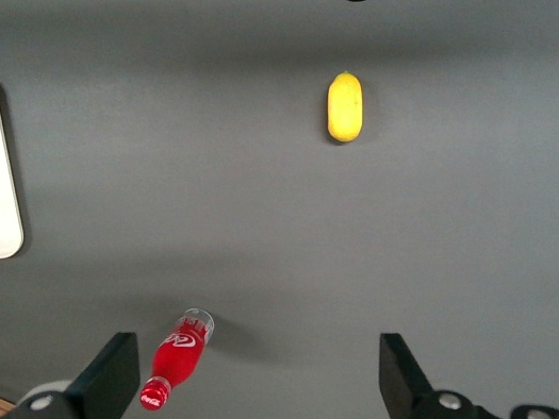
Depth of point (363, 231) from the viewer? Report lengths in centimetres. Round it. 58 centimetres
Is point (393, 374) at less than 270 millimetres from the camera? yes
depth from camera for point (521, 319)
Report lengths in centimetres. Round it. 60 centimetres
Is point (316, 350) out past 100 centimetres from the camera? no
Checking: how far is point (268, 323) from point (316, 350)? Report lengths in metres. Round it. 0.08 metres
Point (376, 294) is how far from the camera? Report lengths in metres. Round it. 0.60 metres
